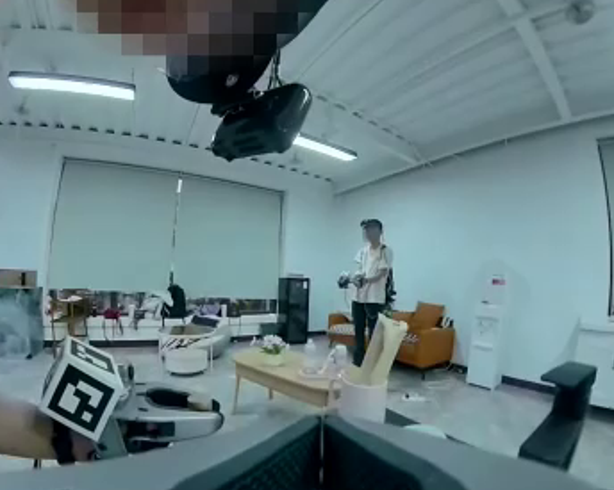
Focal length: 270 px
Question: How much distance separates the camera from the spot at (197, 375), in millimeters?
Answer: 2387 millimeters

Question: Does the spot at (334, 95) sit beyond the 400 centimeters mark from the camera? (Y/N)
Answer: N

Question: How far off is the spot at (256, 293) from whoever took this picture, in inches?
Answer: 168.7 inches

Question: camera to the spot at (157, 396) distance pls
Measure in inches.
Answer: 11.0 inches

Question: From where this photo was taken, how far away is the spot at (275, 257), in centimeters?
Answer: 447.0 centimeters

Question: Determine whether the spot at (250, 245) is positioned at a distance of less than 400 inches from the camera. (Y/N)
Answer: Y

